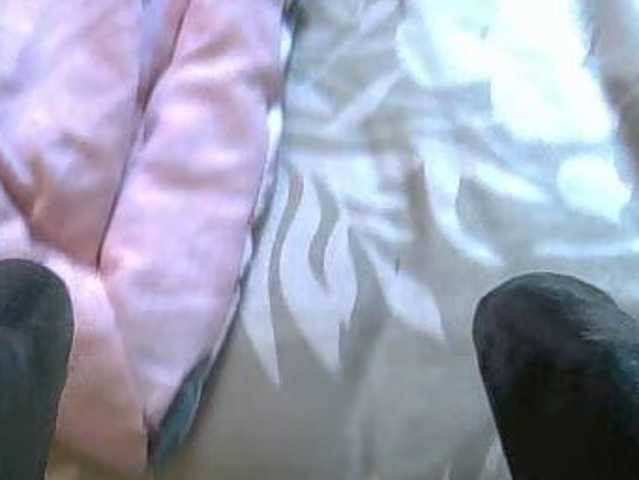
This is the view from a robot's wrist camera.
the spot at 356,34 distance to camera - 33 cm
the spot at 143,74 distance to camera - 27 cm
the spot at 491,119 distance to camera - 31 cm
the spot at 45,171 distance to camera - 23 cm
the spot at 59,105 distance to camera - 24 cm
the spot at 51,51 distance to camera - 25 cm
